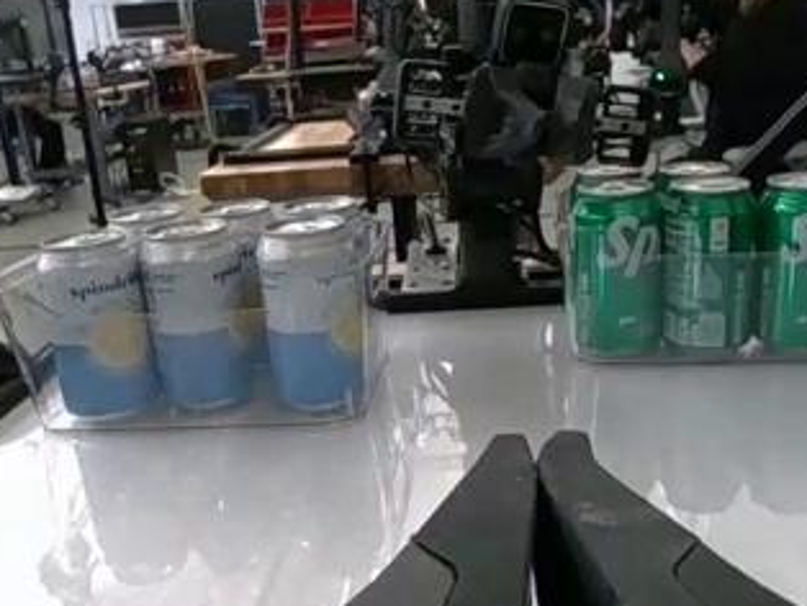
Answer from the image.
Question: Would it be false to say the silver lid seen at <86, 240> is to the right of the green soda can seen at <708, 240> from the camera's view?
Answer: Yes

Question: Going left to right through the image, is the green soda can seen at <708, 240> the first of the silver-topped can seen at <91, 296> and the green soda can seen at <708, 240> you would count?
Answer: No

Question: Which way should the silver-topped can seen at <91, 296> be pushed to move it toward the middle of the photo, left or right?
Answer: Right

